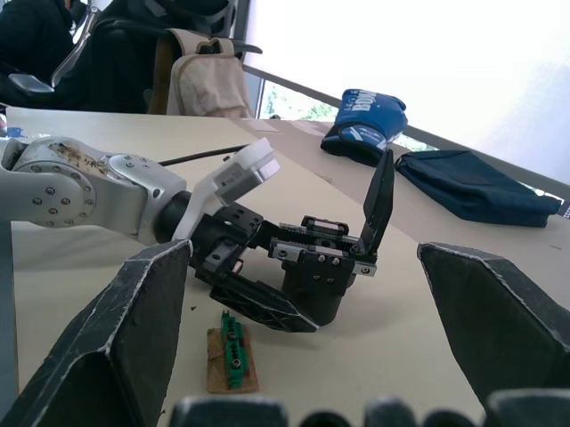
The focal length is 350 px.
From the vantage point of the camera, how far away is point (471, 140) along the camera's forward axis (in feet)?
2.964

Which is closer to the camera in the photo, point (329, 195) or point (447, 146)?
point (329, 195)

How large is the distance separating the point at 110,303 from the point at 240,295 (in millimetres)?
167

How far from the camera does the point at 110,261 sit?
278 millimetres

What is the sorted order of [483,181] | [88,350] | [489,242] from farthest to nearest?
1. [483,181]
2. [489,242]
3. [88,350]

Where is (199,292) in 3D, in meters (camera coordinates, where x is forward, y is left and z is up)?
(0.268, 0.068, -0.060)

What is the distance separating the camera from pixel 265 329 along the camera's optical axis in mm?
248

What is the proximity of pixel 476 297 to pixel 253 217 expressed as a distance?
7.65 inches

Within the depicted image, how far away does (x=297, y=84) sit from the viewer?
1364mm

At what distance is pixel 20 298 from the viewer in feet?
0.748

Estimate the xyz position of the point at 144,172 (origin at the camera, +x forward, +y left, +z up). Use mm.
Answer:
(263, 108, 31)

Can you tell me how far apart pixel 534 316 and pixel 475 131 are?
0.968 meters

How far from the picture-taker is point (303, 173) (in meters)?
0.556

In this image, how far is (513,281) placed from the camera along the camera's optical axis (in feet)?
0.230

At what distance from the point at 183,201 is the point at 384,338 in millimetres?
182

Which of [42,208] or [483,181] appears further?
[483,181]

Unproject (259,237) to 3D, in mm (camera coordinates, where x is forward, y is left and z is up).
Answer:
(264, 21, -18)

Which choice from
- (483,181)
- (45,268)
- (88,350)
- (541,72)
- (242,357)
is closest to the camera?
(88,350)

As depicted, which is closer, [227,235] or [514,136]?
[227,235]

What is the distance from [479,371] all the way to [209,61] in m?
0.982

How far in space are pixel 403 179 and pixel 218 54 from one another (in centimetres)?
62.2

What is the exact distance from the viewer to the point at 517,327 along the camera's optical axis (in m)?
0.066

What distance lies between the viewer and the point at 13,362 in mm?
191
